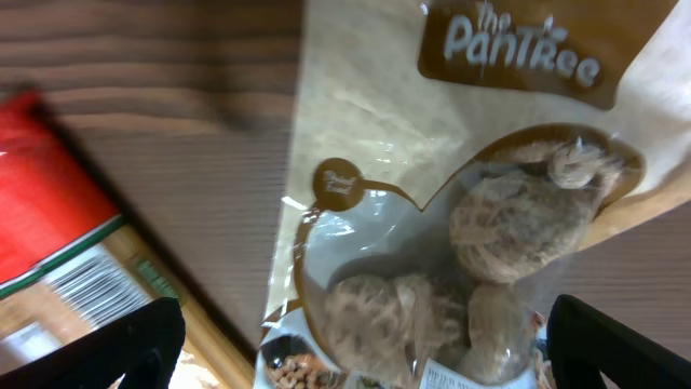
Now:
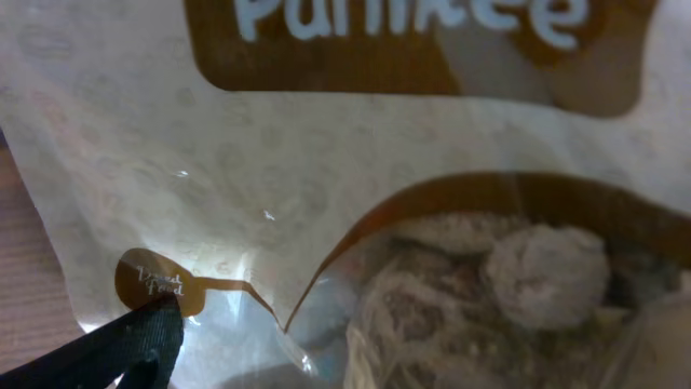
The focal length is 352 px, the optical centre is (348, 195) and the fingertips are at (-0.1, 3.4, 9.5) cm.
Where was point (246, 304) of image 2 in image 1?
[390, 200]
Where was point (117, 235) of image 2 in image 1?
[328, 147]
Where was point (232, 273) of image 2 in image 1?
[389, 179]
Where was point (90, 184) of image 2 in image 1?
[330, 114]
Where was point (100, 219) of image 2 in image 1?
[322, 136]
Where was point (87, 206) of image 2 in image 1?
[319, 127]
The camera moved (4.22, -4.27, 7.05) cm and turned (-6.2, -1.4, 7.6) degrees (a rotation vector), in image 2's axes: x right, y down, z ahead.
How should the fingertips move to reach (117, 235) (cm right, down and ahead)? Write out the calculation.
Match in image 1: (328, 147)
Lens distortion: small
With the camera's turn undone = (328, 147) rotated by (6.2, 1.4, -7.6) degrees = (327, 110)
Parallax in x = 327 - 117 = 210 px
Pixels from centre = 327 - 348 = -21 px
Depth = (focal length * move right - pixels from centre * move ahead) / parallax = (352 * 4.22 - (-21) * 7.05) / 210 = (1485.44 - (-148.05)) / 210 = 1633.49 / 210 = 7.8 cm
Right of the camera = (x - centre x) * depth / focal length = (117 - 348) * 7.8 / 352 = -5.1 cm
Down from the camera = (y - centre y) * depth / focal length = (235 - 195) * 7.8 / 352 = 0.9 cm
Offset = (right, down, depth) - fingertips = (-5.1, 0.9, 7.8) - (-0.1, 3.4, 9.5) = (-5.0, -2.5, -1.7) cm
If I closed now, would that point be between the fingertips? no
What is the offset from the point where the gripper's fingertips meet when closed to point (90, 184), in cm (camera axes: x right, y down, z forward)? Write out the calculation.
Match in image 1: (330, 114)
Lens distortion: small
With the camera's turn undone = (330, 114) rotated by (6.2, 1.4, -7.6) degrees = (325, 76)
Parallax in x = 325 - 90 = 235 px
Pixels from centre = 325 - 348 = -23 px
Depth = (focal length * move right - pixels from centre * move ahead) / parallax = (352 * 4.22 - (-23) * 7.05) / 235 = (1485.44 - (-162.15)) / 235 = 1647.59 / 235 = 7.0 cm
Right of the camera = (x - centre x) * depth / focal length = (90 - 348) * 7.0 / 352 = -5.1 cm
Down from the camera = (y - centre y) * depth / focal length = (184 - 195) * 7.0 / 352 = -0.2 cm
Offset = (right, down, depth) - fingertips = (-5.1, -0.2, 7.0) - (-0.1, 3.4, 9.5) = (-5.0, -3.6, -2.5) cm
If I closed now, would that point be between the fingertips? no
